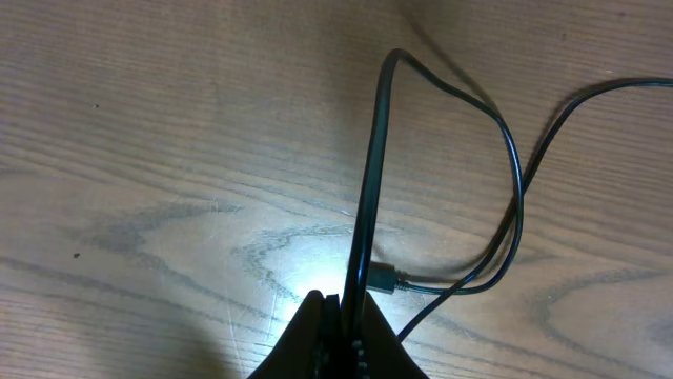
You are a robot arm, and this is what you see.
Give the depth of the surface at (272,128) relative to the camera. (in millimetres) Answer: Approximately 226mm.
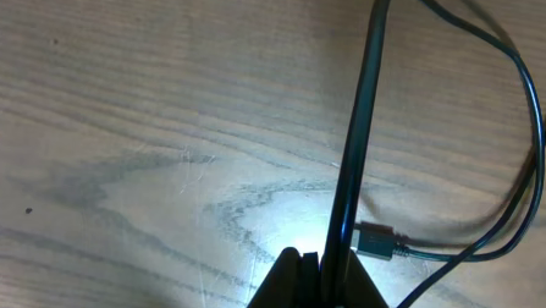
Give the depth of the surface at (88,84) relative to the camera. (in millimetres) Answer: Approximately 244mm.
